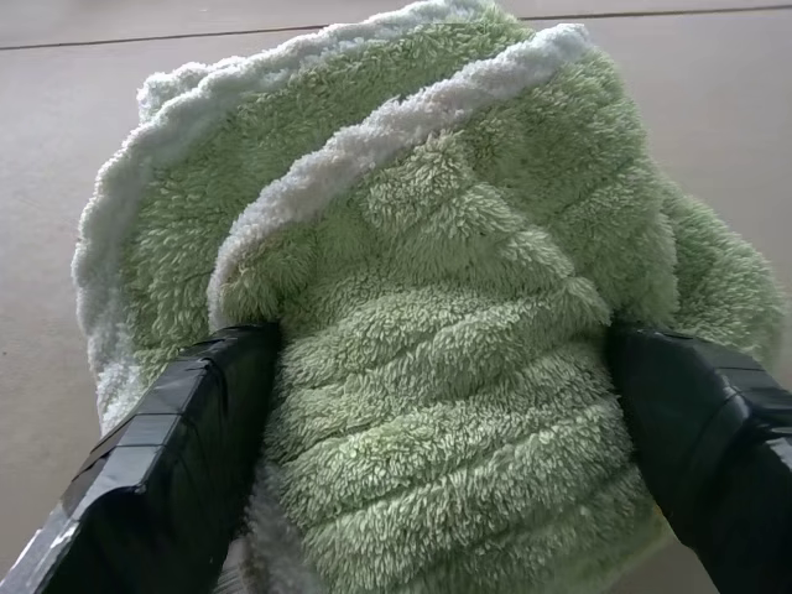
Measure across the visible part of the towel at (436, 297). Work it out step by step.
True span ≈ 13.6 cm
Edge pixels: (78, 297), (780, 297)
Apparent span = 780 - 78 = 702 px
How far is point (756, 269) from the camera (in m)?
0.094
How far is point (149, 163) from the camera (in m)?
0.096
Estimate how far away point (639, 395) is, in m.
0.080
